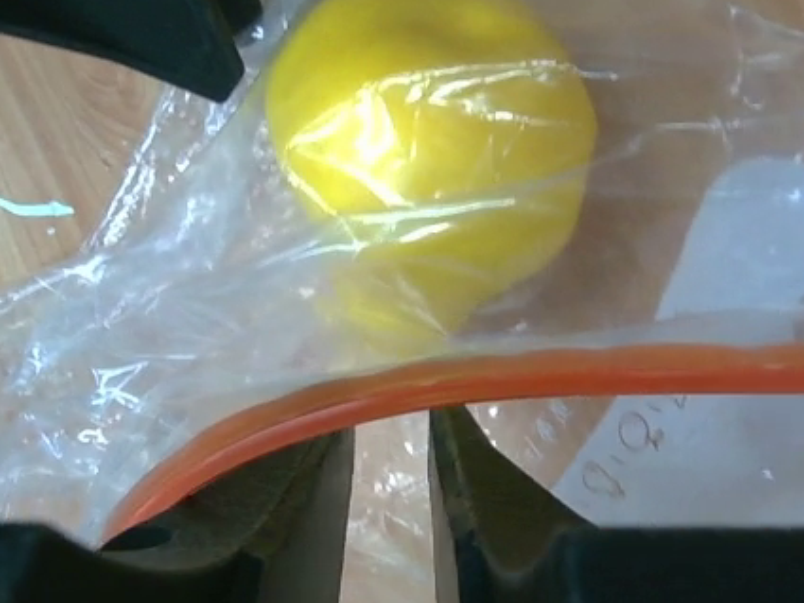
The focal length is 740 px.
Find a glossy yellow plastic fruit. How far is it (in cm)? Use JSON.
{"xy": [434, 118], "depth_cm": 14.1}
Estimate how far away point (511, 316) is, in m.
0.202
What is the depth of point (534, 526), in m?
0.080
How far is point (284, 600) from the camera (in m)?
0.072
